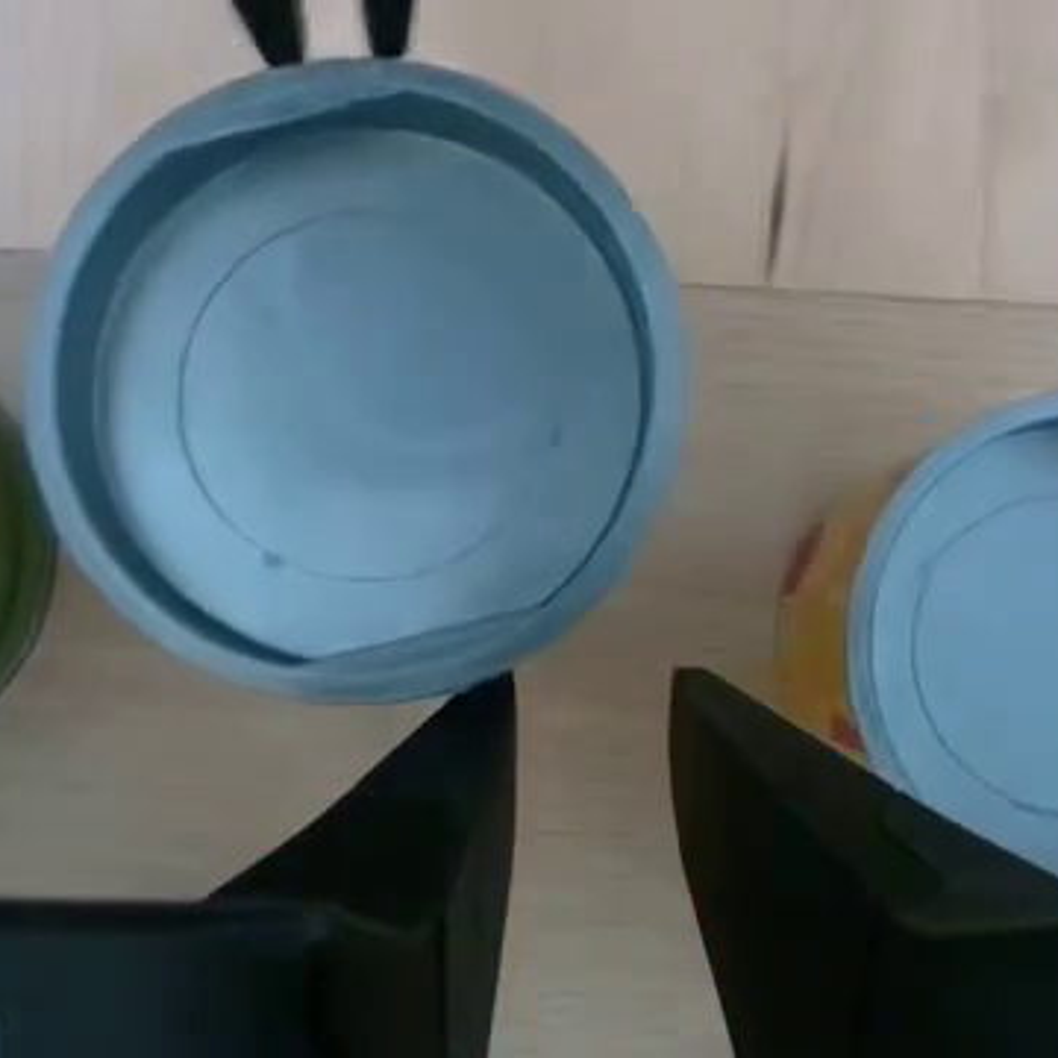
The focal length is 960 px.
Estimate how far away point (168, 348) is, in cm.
9.9
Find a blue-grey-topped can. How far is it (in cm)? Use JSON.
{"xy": [357, 386], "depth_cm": 9.9}
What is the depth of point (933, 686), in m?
0.12
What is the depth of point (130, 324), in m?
0.10
